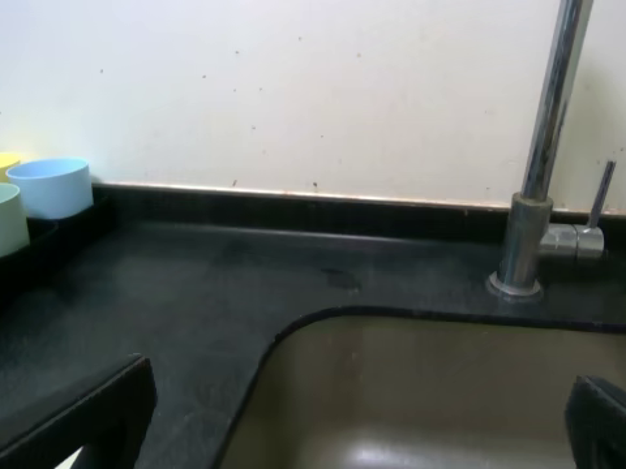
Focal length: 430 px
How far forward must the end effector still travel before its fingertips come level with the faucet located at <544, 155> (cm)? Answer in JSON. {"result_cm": 30}
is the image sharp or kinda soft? It's a bit soft and grainy, but the main objects are still easy to make out.
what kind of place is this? It looks like a sink area with a dark countertop against a white wall.
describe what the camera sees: A black counter with a sink and a metal faucet on the right, a few pastel cups in a dark holder on the left, a speckled white wall behind, and dark gripper fingers at the bottom corners.
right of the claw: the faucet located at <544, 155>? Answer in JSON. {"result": true}
